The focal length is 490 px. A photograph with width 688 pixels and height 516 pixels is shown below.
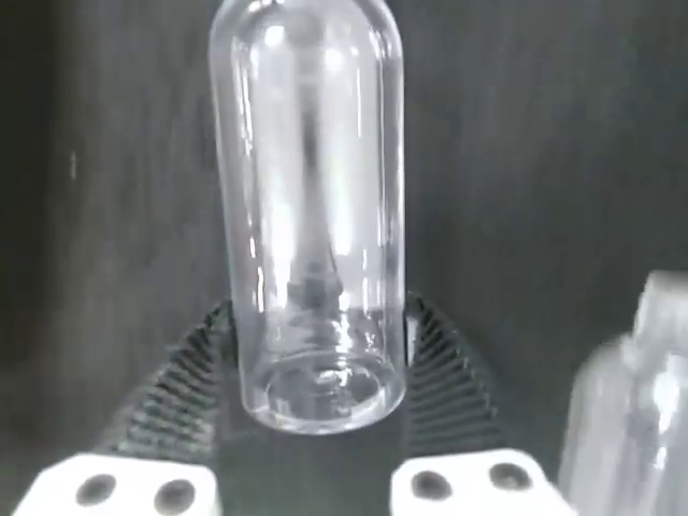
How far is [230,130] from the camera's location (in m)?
0.131

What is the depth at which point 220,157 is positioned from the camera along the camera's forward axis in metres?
0.133

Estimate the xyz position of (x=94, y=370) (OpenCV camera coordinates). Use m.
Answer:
(-0.075, 0.035, 0.151)

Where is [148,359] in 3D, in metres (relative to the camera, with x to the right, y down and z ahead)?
(-0.057, 0.031, 0.147)

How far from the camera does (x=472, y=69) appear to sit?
0.119 metres

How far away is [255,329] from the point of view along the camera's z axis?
0.131 m

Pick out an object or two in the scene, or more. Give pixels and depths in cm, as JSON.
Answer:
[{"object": "topless bottle", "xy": [306, 194], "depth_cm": 12.8}]

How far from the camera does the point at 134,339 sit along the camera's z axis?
0.480ft

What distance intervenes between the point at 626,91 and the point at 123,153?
129 millimetres

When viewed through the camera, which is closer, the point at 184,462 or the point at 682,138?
the point at 184,462

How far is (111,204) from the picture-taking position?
13.7cm

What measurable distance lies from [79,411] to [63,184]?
72 millimetres

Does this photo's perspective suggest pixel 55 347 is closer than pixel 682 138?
No

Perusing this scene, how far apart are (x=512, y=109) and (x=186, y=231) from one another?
0.092m

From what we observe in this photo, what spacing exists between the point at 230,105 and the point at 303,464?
0.109 metres

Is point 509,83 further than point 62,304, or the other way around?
point 62,304

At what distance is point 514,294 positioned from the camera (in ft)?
0.435

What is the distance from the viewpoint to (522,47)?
4.59 inches
